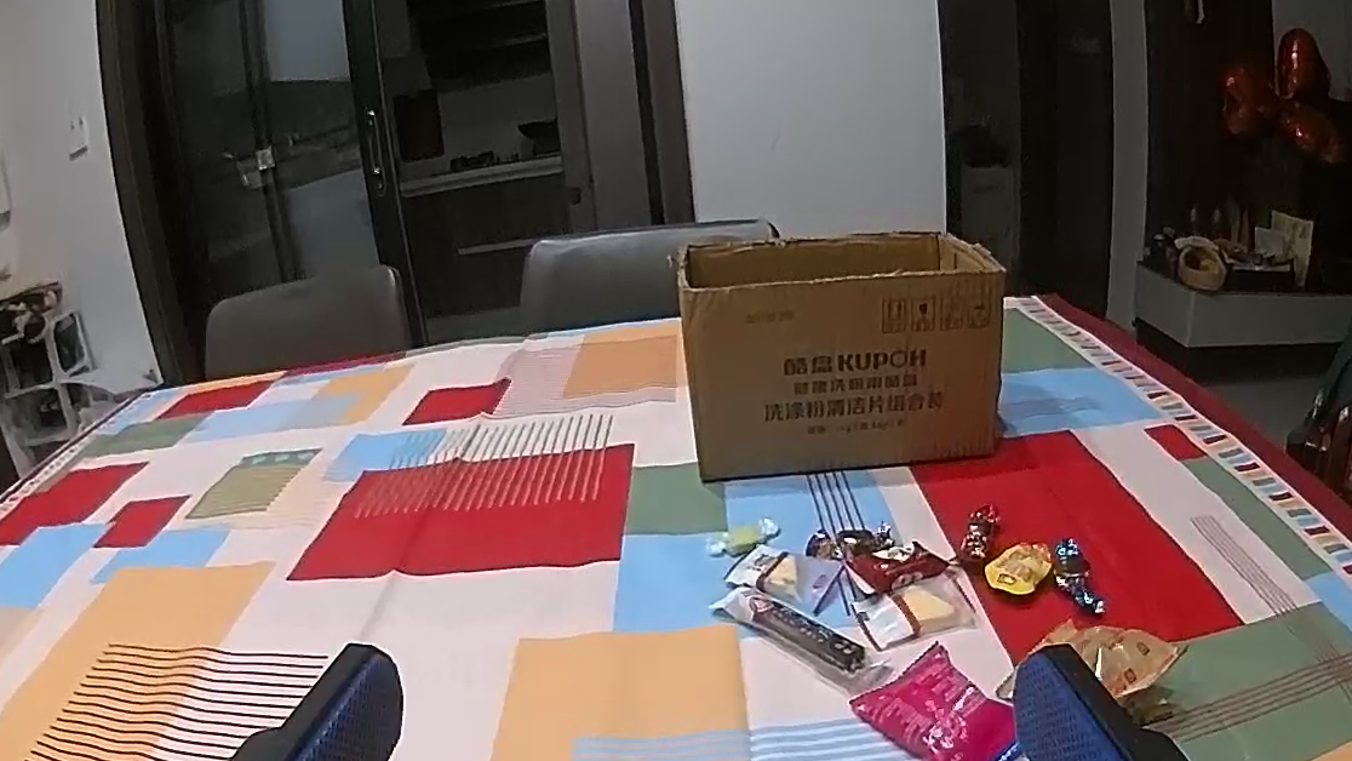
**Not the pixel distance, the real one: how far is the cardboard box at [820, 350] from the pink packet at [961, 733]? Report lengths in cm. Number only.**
29.2

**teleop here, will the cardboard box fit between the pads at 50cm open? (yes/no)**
yes

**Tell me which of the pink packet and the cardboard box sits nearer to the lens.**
pink packet

